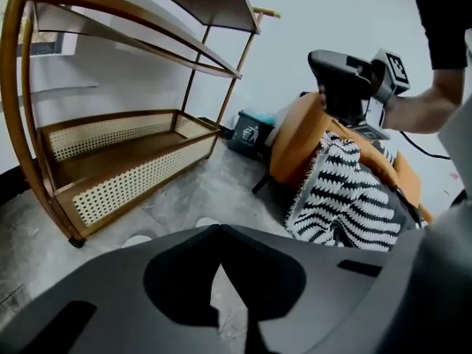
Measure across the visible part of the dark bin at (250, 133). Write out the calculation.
Physical span ≈ 24.1 cm
Edge pixels: (234, 129), (263, 142)
Apparent span = √((263 - 234)² + (142 - 129)²) = 32 px
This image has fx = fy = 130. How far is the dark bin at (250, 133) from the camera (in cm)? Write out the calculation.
Distance from the camera = focal length · physical span / apparent span = 130 · 24.1 / 32 = 97.9 cm
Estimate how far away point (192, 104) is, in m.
0.98
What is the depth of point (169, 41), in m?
0.45
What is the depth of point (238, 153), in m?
1.02
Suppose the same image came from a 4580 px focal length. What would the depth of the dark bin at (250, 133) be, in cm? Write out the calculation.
Distance from the camera = focal length · physical span / apparent span = 4580 · 24.1 / 32 = 3449.3 cm
